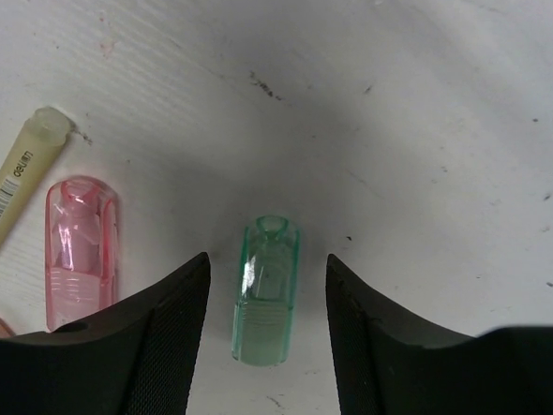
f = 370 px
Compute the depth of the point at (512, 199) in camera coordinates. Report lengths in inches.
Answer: 5.3
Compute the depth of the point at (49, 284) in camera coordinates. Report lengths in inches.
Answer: 5.7
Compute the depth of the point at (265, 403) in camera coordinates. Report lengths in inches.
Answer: 8.8
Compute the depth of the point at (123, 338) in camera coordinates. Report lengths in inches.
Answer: 2.7
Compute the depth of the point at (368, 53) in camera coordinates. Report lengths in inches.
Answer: 4.2
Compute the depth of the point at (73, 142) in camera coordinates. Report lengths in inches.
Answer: 4.8
